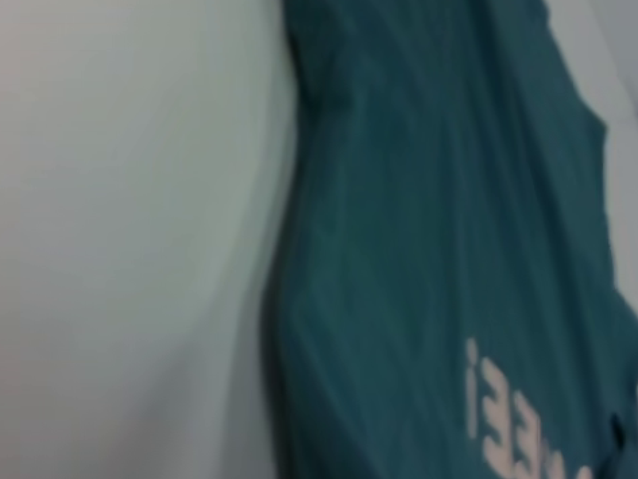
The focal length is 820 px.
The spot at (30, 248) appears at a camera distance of 176 millimeters.
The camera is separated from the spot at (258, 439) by 232 millimeters.
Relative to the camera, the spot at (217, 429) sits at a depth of 217 millimeters.
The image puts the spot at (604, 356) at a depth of 596 millimeters.
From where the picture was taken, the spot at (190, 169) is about 235 millimeters away.
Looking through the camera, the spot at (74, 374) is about 178 millimeters away.
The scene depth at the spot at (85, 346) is 183 millimeters.
